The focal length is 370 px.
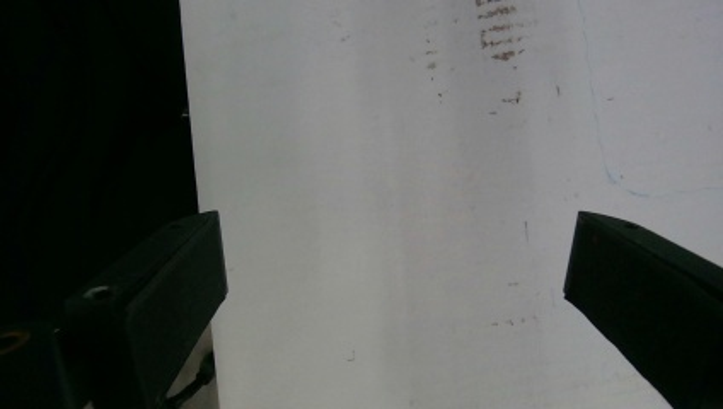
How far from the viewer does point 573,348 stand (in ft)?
0.877

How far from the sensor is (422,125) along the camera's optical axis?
0.903 ft

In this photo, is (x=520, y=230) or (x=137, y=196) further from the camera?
(x=137, y=196)

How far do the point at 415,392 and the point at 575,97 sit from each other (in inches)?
9.74

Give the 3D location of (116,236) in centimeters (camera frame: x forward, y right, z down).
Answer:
(36.9, -24.5, 3.2)

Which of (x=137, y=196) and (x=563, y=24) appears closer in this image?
(x=563, y=24)

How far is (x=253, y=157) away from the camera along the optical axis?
0.277 meters

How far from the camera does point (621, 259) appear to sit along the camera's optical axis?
0.249 ft

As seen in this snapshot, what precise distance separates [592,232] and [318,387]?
242mm

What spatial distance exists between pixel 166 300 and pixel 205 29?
272mm

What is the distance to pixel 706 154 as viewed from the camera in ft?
0.887

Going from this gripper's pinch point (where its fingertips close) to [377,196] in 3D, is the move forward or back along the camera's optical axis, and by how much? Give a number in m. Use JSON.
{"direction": "forward", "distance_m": 0.162}

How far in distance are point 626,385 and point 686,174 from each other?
16.0 centimetres

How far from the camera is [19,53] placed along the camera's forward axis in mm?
328

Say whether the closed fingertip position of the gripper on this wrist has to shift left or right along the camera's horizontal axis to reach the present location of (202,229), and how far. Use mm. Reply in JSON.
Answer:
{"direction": "left", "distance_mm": 45}

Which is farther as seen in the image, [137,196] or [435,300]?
[137,196]

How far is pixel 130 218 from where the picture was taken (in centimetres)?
37.7

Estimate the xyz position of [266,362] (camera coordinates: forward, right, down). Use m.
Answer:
(0.273, -0.069, 0.117)

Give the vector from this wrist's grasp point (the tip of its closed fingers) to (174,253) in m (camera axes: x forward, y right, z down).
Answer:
(-0.038, -0.046, 0.003)

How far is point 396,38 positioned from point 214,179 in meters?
0.173

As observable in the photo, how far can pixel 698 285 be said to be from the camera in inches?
2.42

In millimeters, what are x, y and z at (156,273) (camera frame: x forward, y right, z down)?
(68, -38, 13)

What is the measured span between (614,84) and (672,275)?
0.878 ft

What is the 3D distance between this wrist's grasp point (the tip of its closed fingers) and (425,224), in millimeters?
165

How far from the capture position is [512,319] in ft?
0.883
